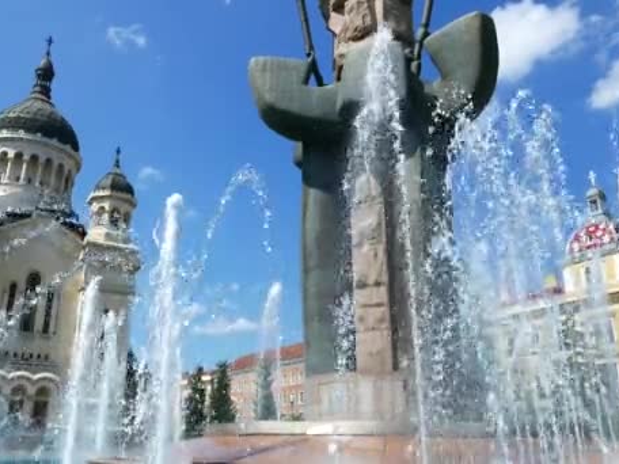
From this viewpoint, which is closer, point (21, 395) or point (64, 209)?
point (21, 395)

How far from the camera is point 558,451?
628 cm

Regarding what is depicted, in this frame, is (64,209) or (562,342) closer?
(562,342)

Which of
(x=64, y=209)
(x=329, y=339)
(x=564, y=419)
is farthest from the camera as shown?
(x=64, y=209)

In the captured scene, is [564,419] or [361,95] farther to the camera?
[564,419]

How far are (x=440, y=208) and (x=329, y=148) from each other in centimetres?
168

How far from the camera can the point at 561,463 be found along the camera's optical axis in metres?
5.87

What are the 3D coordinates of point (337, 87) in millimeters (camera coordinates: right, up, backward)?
(363, 1895, -8152)

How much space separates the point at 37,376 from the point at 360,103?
97.2 ft

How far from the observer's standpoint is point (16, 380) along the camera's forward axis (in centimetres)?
3105

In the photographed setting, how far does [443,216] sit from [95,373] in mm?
29843

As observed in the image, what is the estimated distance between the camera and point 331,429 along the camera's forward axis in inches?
233

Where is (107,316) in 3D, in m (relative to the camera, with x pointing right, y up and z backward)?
(-11.49, -4.83, -34.86)

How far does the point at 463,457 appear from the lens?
529 cm

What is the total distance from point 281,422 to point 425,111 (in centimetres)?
420

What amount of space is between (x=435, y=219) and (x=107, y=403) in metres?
25.4

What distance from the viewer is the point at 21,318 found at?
3386 cm

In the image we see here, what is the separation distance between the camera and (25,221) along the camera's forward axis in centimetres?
3564

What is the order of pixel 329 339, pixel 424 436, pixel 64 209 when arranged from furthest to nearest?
pixel 64 209 → pixel 329 339 → pixel 424 436

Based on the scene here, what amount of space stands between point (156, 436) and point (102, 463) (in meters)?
0.77

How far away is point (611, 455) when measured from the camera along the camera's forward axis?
571 centimetres

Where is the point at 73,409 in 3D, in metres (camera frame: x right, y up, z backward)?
(-10.37, -7.81, -26.88)

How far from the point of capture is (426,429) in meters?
5.95
